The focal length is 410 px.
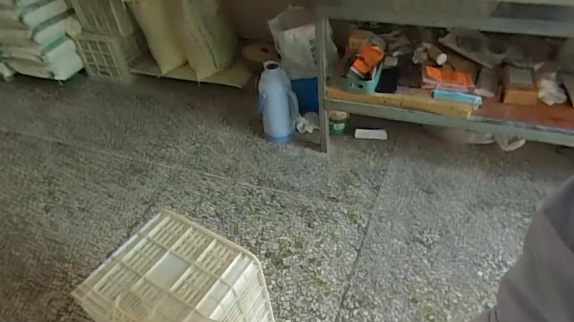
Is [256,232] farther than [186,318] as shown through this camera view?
Yes

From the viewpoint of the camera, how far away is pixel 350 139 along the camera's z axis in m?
2.02

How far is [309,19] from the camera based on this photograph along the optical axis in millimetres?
1839

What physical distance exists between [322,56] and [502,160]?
0.95 metres

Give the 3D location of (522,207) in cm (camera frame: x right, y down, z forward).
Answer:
(94.7, 18.6, 163.6)

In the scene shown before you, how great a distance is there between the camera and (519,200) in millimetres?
1682

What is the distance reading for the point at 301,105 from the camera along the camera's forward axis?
200.4 centimetres

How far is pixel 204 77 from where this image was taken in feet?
7.71

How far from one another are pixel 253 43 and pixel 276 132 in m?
0.73

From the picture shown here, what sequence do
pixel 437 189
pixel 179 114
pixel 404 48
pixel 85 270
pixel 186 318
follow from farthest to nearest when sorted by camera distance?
1. pixel 179 114
2. pixel 404 48
3. pixel 437 189
4. pixel 85 270
5. pixel 186 318

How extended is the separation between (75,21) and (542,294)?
277.0 centimetres

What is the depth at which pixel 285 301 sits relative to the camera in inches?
54.87

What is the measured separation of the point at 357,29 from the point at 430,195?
89.7cm

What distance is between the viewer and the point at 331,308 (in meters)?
1.36

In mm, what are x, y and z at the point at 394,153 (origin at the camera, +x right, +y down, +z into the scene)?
(511, -36, 1935)

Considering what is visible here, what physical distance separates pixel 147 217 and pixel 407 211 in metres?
1.10

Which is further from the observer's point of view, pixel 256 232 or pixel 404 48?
pixel 404 48

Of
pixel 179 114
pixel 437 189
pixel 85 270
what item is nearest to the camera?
pixel 85 270

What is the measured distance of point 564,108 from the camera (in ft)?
5.19

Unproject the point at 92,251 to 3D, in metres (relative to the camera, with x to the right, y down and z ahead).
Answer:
(-0.779, 0.362, 1.625)

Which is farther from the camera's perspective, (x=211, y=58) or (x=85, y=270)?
(x=211, y=58)

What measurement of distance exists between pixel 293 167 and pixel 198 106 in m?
0.74

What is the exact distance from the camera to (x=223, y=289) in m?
0.88
